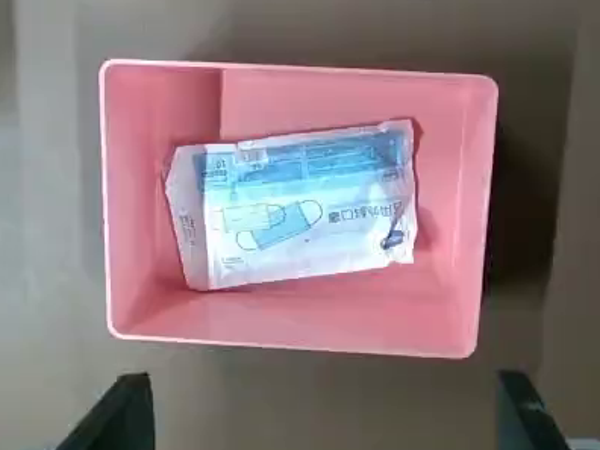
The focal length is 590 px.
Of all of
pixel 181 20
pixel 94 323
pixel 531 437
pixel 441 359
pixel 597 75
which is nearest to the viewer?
pixel 531 437

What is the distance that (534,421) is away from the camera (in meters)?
0.12

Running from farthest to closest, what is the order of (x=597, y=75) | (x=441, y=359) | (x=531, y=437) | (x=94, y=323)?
(x=94, y=323) > (x=441, y=359) > (x=597, y=75) > (x=531, y=437)

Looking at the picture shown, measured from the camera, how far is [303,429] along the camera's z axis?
646 millimetres

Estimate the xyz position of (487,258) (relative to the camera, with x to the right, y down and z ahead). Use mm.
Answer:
(185, 33, 570)

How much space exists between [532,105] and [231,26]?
0.968ft

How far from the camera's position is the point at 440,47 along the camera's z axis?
1.725ft

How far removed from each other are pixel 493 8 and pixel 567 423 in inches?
16.86

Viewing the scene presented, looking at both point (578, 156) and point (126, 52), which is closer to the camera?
point (578, 156)

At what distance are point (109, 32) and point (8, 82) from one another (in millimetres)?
116

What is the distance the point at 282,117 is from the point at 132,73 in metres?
0.14

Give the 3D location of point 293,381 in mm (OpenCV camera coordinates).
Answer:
(-5, 162, 635)

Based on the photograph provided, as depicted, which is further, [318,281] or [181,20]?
[318,281]

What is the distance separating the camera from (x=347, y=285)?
0.60m

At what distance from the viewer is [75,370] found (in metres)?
0.67

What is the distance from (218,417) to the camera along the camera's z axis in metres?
0.66

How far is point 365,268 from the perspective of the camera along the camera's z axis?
592 mm

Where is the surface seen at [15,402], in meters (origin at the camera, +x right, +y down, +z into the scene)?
(-0.305, 0.190, 0.686)

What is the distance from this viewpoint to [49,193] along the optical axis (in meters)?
0.62

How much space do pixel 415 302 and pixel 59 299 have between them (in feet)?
1.22

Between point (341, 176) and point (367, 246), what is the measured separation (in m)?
0.07

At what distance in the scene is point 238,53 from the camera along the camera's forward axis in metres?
0.56

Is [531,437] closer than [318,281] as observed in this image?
Yes
